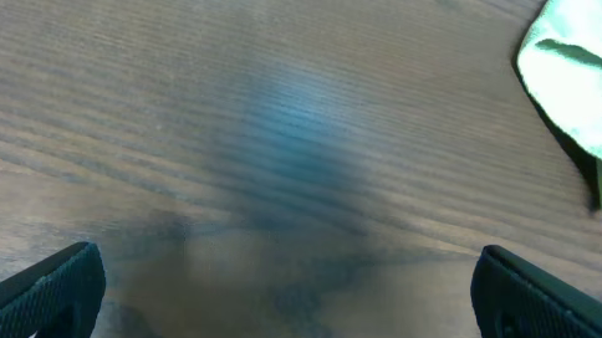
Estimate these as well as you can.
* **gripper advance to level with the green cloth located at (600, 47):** 22.2 cm
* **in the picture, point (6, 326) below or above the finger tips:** below
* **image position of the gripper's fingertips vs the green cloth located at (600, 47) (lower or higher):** lower
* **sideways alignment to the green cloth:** 23.6 cm to the right
